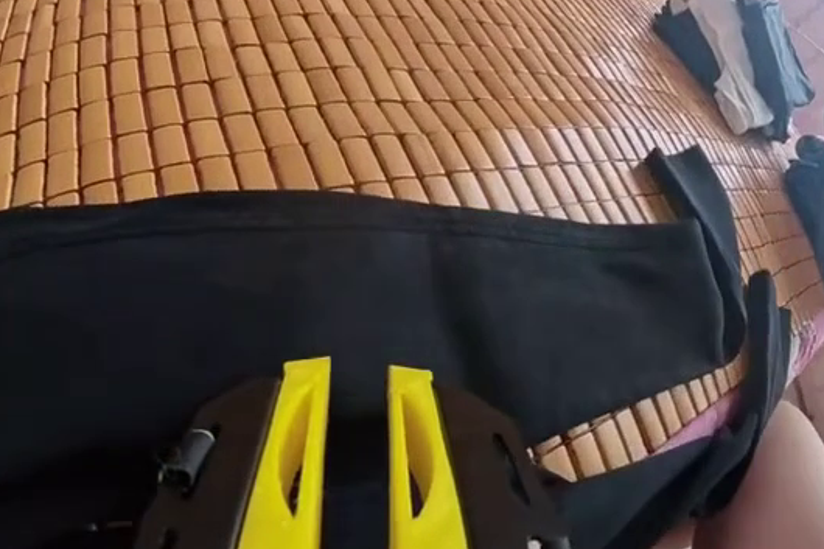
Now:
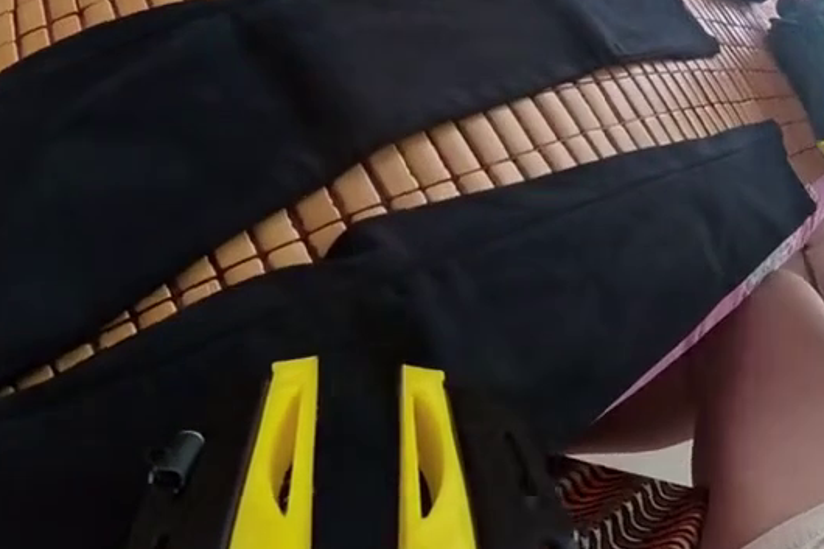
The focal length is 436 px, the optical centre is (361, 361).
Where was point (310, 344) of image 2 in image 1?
hidden
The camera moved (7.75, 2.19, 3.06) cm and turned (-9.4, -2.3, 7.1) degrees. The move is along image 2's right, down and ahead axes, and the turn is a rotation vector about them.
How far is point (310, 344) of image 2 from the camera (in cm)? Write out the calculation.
Same point in image 1: hidden, so can't triangulate
Estimated depth ≈ 22.4 cm
